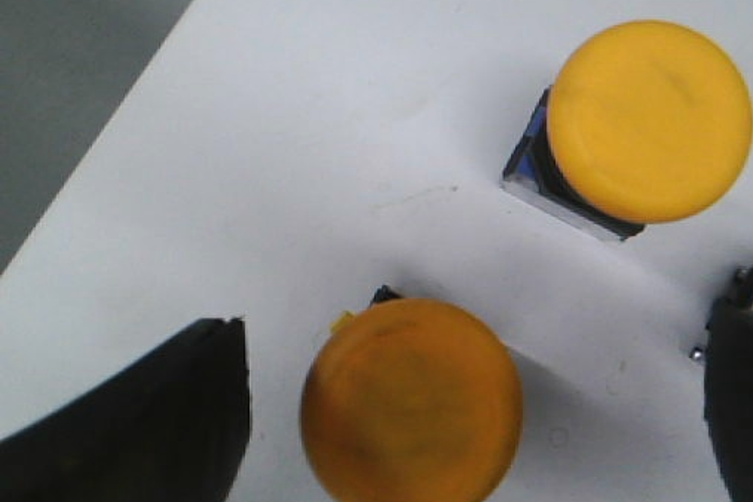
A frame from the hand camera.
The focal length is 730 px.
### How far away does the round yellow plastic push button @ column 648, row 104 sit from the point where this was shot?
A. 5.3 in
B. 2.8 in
A. 5.3 in

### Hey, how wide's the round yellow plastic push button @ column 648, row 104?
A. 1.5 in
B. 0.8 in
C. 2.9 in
A. 1.5 in

